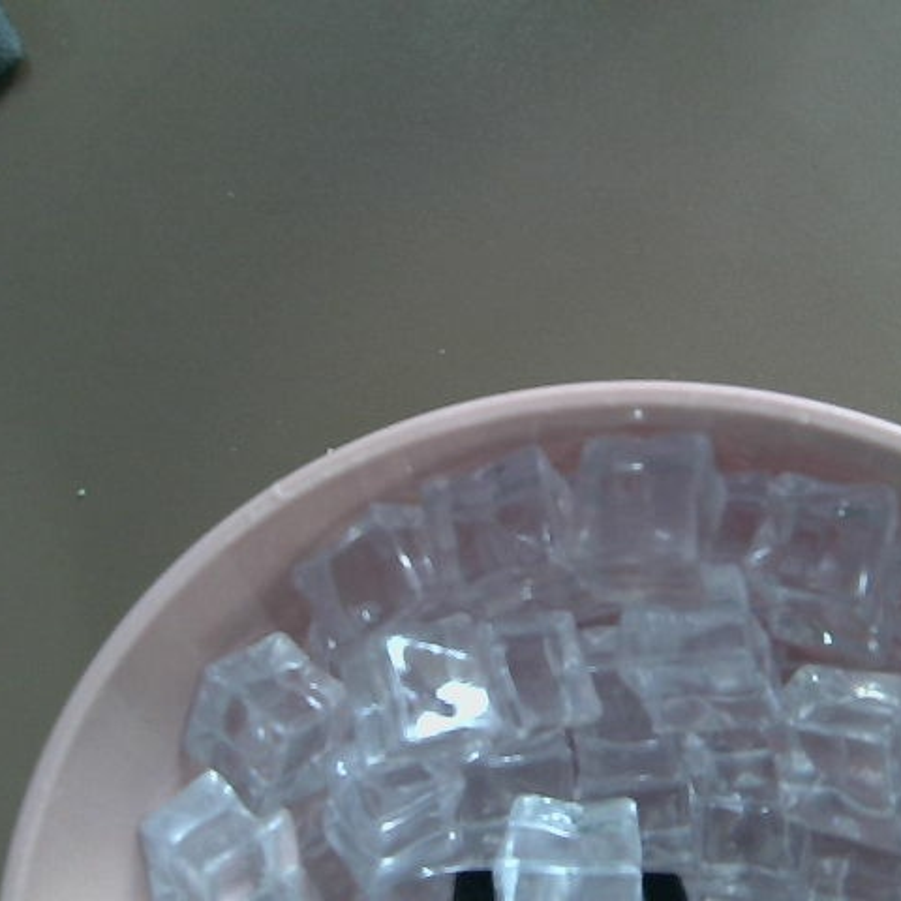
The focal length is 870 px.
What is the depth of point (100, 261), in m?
0.24
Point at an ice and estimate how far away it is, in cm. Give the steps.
Location: (267, 714)
Edges: (205, 669), (322, 766)
Size in the image = √((322 - 205)² + (766 - 669)²) = 152 px
Physical size ≈ 2.8 cm
Distance from the camera = focal length × physical size / size in the image = 870 × 2.8 / 152 = 16.0 cm
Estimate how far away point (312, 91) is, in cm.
22.8
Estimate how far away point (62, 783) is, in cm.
13.4
